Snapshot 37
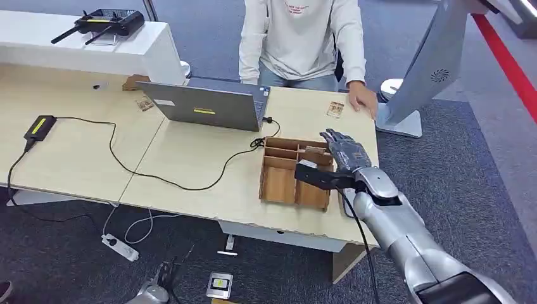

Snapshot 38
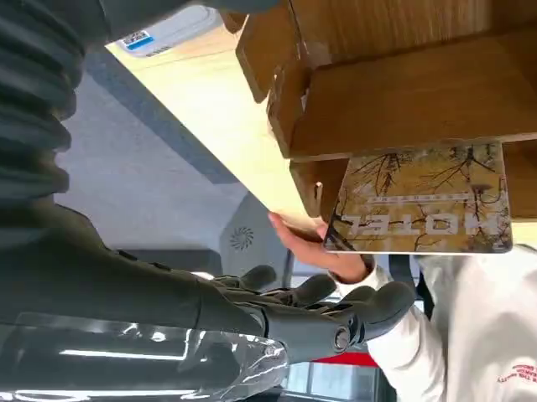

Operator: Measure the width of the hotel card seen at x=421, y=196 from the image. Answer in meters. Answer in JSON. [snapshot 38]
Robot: {"value_m": 0.054}
